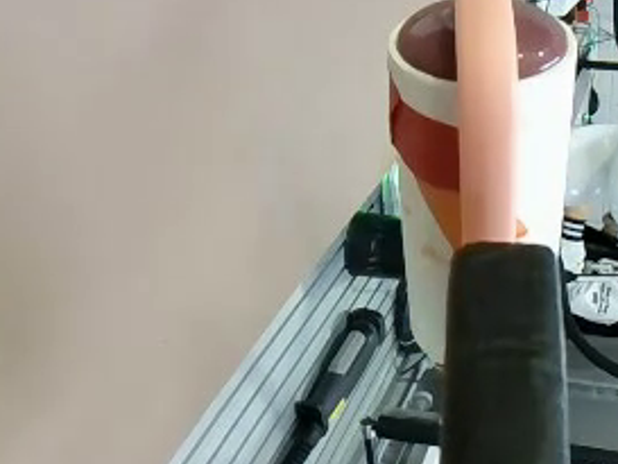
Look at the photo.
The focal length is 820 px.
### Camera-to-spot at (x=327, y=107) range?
approx. 54.0 cm

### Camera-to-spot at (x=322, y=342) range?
approx. 93.3 cm

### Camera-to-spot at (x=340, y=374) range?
approx. 93.3 cm

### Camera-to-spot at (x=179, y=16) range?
approx. 37.1 cm

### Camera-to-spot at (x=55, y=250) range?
approx. 31.1 cm

